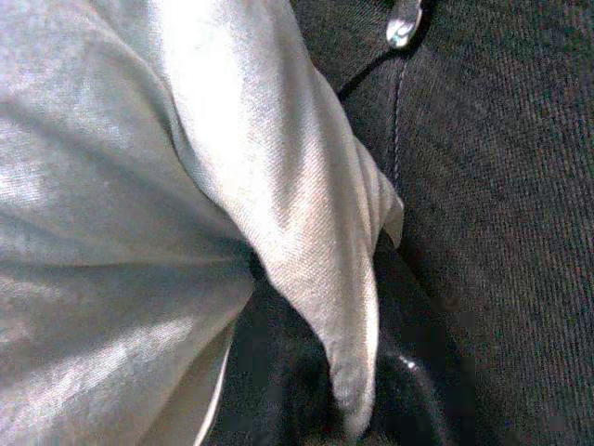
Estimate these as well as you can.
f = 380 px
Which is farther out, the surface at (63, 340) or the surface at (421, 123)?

surface at (421, 123)

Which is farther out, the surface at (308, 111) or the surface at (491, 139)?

surface at (491, 139)

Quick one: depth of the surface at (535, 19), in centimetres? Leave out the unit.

7.3

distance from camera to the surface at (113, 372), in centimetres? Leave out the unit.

7.2

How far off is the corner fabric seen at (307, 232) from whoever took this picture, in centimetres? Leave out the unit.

5.7

